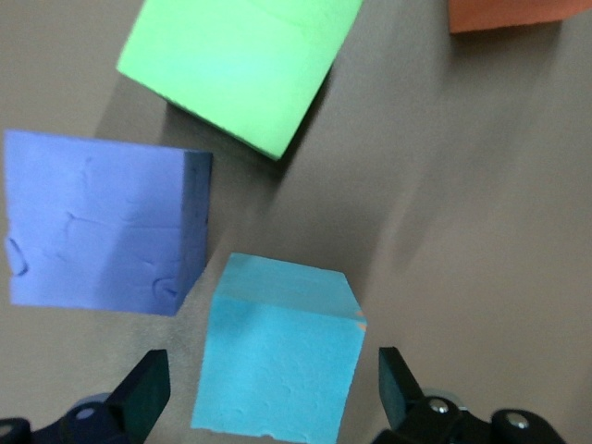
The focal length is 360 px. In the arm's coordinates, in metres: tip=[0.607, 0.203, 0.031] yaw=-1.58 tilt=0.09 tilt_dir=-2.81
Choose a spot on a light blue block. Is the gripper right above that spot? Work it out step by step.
Light blue block: pixel (277, 361)
Going straight down, the gripper lands at: (274, 353)
Gap right in the image ≈ 0.002 m
Gap up in the image ≈ 0.011 m (measured parallel to the ground, though from here the point appears below the landing spot)
Image right, in the arm's axes = (cos(yaw), sin(yaw)) = (cos(-1.58), sin(-1.58)) = (-0.009, -1.000)
Image up, in the arm's axes = (-sin(yaw), cos(yaw)) = (1.000, -0.009)
Move = gap right × image right + gap up × image up = 0.002 × (-0.009, -1.000) + 0.011 × (1.000, -0.009) = (0.011, -0.002) m
Goal = tip + move = (0.607, 0.203) + (0.011, -0.002) = (0.618, 0.201) m
Distance to move = √(0.011² + (-0.002)²) = 0.011 m
Lined up (within 0.02 m)? 0.011 < 0.02, so yes
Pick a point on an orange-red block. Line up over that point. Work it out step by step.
Orange-red block: pixel (509, 14)
Going straight down, the gripper lands at: (274, 353)
Gap right in the image ≈ 0.104 m
Gap up in the image ≈ 0.148 m
Image right, in the arm's axes = (cos(yaw), sin(yaw)) = (cos(-1.58), sin(-1.58)) = (-0.009, -1.000)
Image up, in the arm's axes = (-sin(yaw), cos(yaw)) = (1.000, -0.009)
Move = gap right × image right + gap up × image up = 0.104 × (-0.009, -1.000) + 0.148 × (1.000, -0.009) = (0.147, -0.105) m
Goal = tip + move = (0.607, 0.203) + (0.147, -0.105) = (0.754, 0.098) m
Distance to move = √(0.147² + (-0.105)²) = 0.181 m
Lined up before the move (within 0.02 m)? 0.181 ≥ 0.02, so no
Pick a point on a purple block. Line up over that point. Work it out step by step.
Purple block: pixel (102, 227)
Going straight down, the gripper lands at: (274, 353)
Gap right in the image ≈ -0.059 m
Gap up in the image ≈ 0.065 m
Image right, in the arm's axes = (cos(yaw), sin(yaw)) = (cos(-1.58), sin(-1.58)) = (-0.009, -1.000)
Image up, in the arm's axes = (-sin(yaw), cos(yaw)) = (1.000, -0.009)
Move = gap right × image right + gap up × image up = -0.059 × (-0.009, -1.000) + 0.065 × (1.000, -0.009) = (0.066, 0.058) m
Goal = tip + move = (0.607, 0.203) + (0.066, 0.058) = (0.673, 0.261) m
Distance to move = √(0.066² + 0.058²) = 0.088 m
Lined up before the move (within 0.02 m)? 0.088 ≥ 0.02, so no
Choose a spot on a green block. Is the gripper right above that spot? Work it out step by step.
Green block: pixel (236, 69)
Going straight down, the gripper lands at: (274, 353)
Gap right in the image ≈ -0.009 m
Gap up in the image ≈ 0.117 m
Image right, in the arm's axes = (cos(yaw), sin(yaw)) = (cos(-1.58), sin(-1.58)) = (-0.009, -1.000)
Image up, in the arm's axes = (-sin(yaw), cos(yaw)) = (1.000, -0.009)
Move = gap right × image right + gap up × image up = -0.009 × (-0.009, -1.000) + 0.117 × (1.000, -0.009) = (0.117, 0.008) m
Goal = tip + move = (0.607, 0.203) + (0.117, 0.008) = (0.724, 0.211) m
Distance to move = √(0.117² + 0.008²) = 0.117 m
Lined up (within 0.02 m)? 0.117 ≥ 0.02, so no
